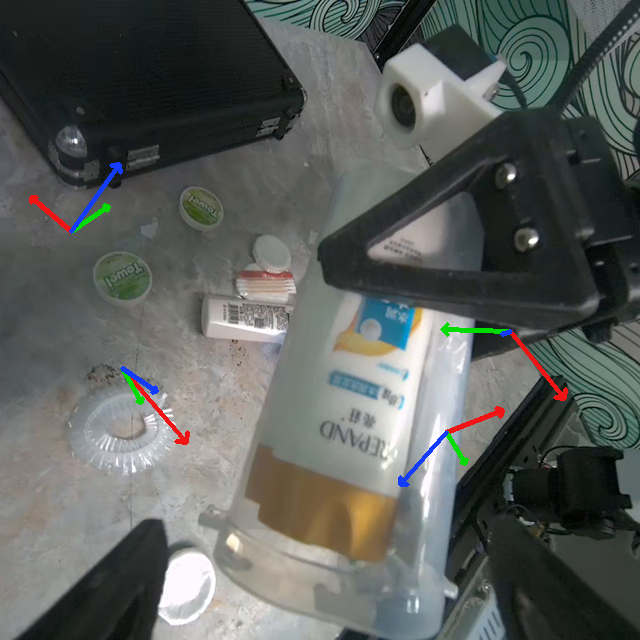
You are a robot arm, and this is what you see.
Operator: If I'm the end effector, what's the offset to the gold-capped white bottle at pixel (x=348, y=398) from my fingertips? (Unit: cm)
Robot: Right by 0.7 centimetres, up by 2.0 centimetres, forward by 2.7 centimetres
